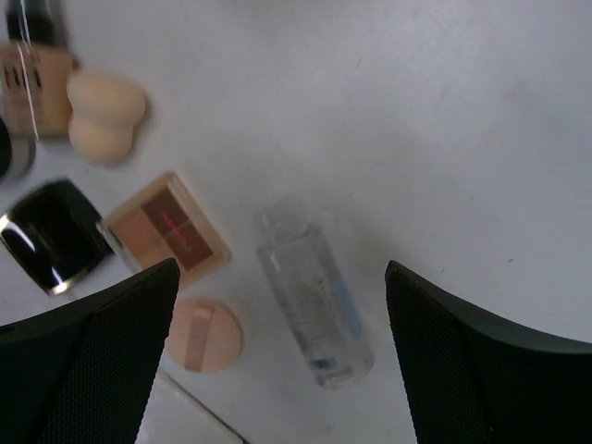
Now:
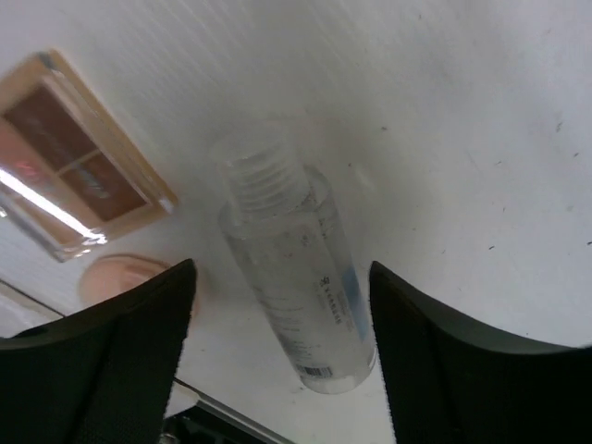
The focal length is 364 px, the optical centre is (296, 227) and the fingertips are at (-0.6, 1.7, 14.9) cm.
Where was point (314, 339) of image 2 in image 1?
[320, 330]
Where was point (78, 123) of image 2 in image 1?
[181, 208]
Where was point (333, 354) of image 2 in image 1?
[335, 346]
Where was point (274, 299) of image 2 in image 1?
[290, 298]
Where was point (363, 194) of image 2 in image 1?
[347, 239]
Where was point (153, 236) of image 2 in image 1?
[215, 282]
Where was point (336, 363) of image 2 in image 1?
[338, 355]
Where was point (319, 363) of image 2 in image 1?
[326, 353]
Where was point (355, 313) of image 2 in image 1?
[347, 311]
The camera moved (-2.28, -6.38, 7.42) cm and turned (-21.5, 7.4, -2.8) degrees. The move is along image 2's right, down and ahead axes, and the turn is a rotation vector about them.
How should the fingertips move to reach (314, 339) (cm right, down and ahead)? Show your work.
In image 1: (320, 330)
Lens distortion: small
Corrected for the turn = (320, 330) rotated by (21.5, -7.4, 2.8) degrees = (271, 190)
Shift in y = 190 − 339 = -149 px
Pixels from centre = 190 − 227 = -37 px
Depth = (focal length × move down − pixels from centre × move ahead) / shift = (364 × (-6.38) − (-37) × 7.42) / (-149) = (-2322.32 − (-274.54)) / (-149) = -2047.78 / (-149) = 13.7 cm
Right of the camera = (x − centre x) × depth / focal length = (314 − 296) × 13.7 / 364 = 0.7 cm
Down from the camera = (y − centre y) × depth / focal length = (339 − 227) × 13.7 / 364 = 4.2 cm
Offset = (right, down, depth) − fingertips = (0.7, 4.2, 13.7) − (-0.6, 1.7, 14.9) = (1.3, 2.5, -1.2) cm
Would the fingertips close on that exact spot? maybe
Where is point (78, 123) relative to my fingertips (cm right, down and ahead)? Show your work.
In image 1: (181, 208)
Lens distortion: small
Corrected for the turn = (181, 208) rotated by (21.5, -7.4, 2.8) degrees = (116, 48)
Shift in y = 48 − 123 = -75 px
Pixels from centre = 48 − 227 = -179 px
Depth = (focal length × move down − pixels from centre × move ahead) / shift = (364 × (-6.38) − (-179) × 7.42) / (-75) = (-2322.32 − (-1328.18)) / (-75) = -994.14 / (-75) = 13.3 cm
Right of the camera = (x − centre x) × depth / focal length = (78 − 296) × 13.3 / 364 = -8.0 cm
Down from the camera = (y − centre y) × depth / focal length = (123 − 227) × 13.3 / 364 = -3.8 cm
Offset = (right, down, depth) − fingertips = (-8.0, -3.8, 13.3) − (-0.6, 1.7, 14.9) = (-7.4, -5.5, -1.6) cm
Would the fingertips close on that exact spot? no
